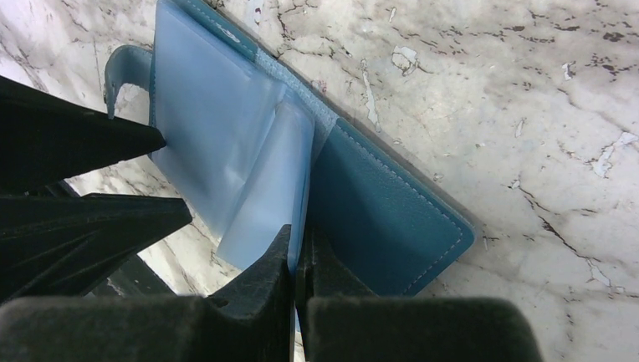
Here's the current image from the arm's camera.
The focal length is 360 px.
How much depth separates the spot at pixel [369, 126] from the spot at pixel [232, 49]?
0.021 m more distance.
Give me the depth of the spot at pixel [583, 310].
Maybe 0.102 m.
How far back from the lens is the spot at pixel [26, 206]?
Approximately 0.120 m.
